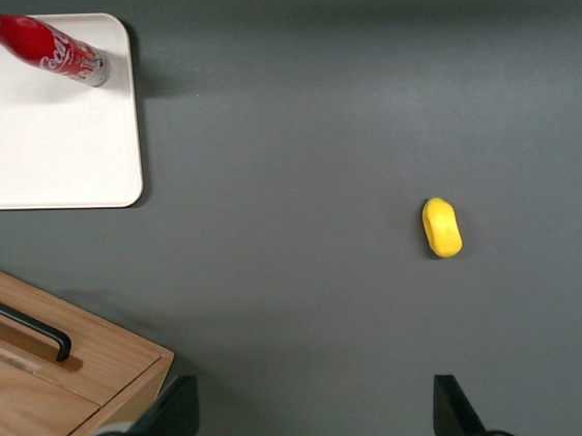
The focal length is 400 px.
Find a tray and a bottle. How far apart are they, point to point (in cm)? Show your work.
Tray: at (69, 151), depth ≈ 57.6 cm
Bottle: at (35, 42), depth ≈ 43.7 cm
Gap across the image ≈ 10.4 cm
Depth gap = 57.6 - 43.7 = 13.9 cm
Distance = √(gap across the image² + depth gap²) = √(10.4² + 13.9²) = 17.4 cm
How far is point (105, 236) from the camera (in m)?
0.596
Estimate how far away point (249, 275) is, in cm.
60.1
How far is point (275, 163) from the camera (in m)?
0.573
